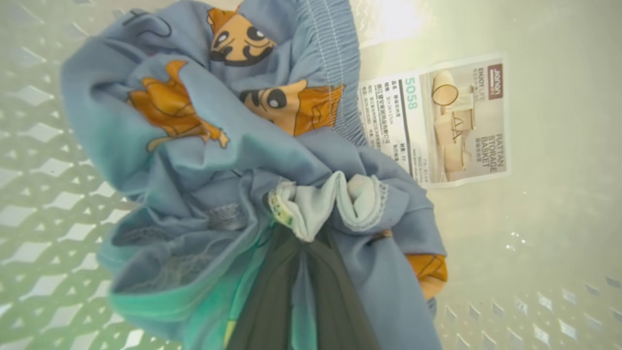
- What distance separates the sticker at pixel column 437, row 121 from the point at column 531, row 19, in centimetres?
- 5.8 centimetres
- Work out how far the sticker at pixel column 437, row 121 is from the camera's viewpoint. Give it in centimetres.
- 11.3 centimetres
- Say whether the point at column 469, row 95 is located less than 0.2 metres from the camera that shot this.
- yes
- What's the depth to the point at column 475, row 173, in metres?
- 0.115 metres
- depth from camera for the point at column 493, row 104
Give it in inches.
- 4.3 inches
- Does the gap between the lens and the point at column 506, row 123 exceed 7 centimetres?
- yes
